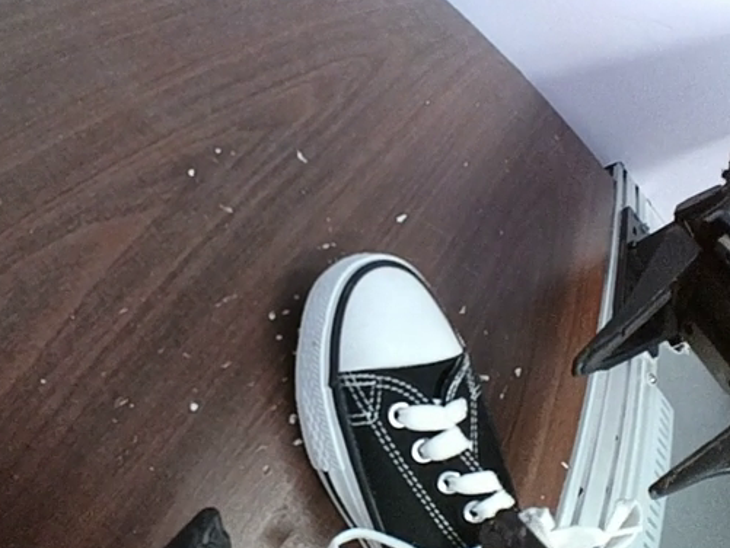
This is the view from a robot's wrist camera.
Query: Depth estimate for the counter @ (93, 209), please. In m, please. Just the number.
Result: 0.182
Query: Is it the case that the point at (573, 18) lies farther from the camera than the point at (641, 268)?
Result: Yes.
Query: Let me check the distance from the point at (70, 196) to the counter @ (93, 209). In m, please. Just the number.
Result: 0.012
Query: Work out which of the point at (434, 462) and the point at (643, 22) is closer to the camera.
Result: point at (434, 462)
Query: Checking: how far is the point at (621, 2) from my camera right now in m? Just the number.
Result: 0.471
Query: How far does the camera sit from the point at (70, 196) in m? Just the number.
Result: 0.178
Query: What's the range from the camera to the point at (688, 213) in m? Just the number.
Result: 0.380
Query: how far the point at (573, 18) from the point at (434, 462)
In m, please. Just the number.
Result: 0.557
